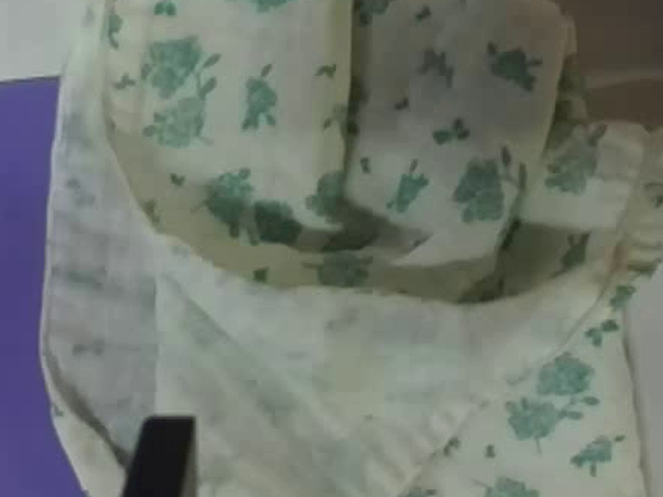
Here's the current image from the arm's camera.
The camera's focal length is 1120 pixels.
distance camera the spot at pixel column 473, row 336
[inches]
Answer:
10.3 inches.
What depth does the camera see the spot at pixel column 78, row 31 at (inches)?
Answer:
10.9 inches.
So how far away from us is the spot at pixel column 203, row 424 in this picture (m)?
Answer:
0.294 meters.
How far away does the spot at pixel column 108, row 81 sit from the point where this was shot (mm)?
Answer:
263 millimeters.
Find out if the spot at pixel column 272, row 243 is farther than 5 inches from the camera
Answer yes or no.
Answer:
Yes.
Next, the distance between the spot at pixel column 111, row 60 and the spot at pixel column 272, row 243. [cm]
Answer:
5.8 centimeters.
